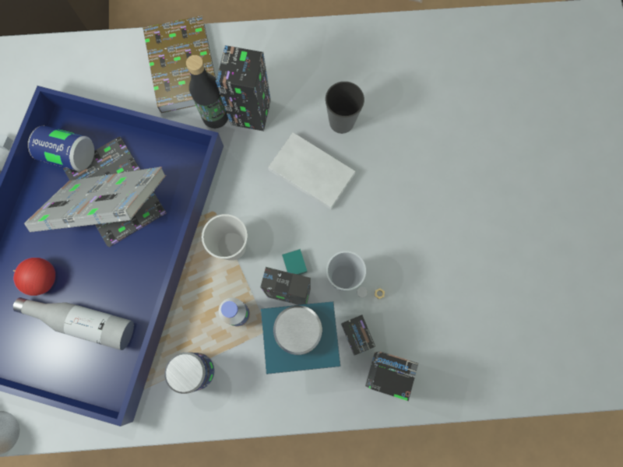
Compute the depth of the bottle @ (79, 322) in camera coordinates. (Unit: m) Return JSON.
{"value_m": 1.078}

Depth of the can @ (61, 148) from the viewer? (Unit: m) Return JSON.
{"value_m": 1.129}

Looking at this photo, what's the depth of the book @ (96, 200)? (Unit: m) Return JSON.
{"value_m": 1.063}

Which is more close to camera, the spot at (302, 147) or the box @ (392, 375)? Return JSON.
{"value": "box @ (392, 375)"}

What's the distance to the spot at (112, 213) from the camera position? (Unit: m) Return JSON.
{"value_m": 1.003}

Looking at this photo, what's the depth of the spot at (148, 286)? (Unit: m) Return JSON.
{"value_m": 1.153}

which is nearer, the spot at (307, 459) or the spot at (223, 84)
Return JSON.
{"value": "spot at (223, 84)"}

